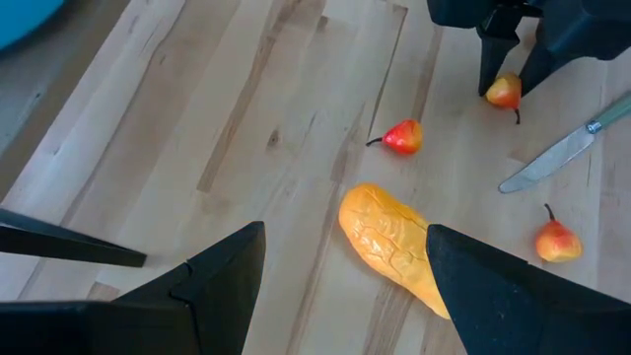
the long yellow fruit @ column 385, row 227 fingertip range:
12.4 cm.
